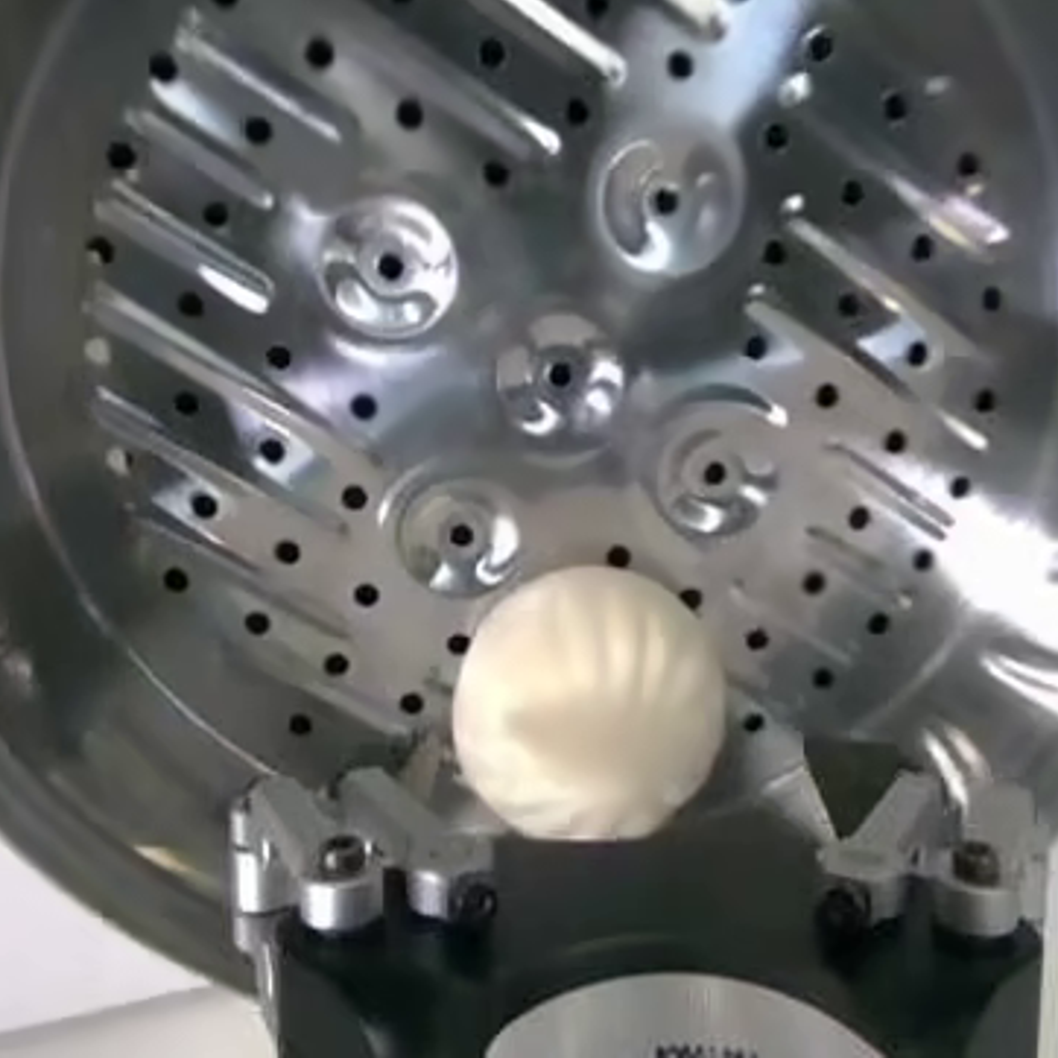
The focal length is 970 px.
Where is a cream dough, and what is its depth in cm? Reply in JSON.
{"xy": [591, 679], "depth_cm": 24.2}
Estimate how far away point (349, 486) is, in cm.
26.2
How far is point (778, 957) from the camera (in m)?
0.137
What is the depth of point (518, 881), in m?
0.155
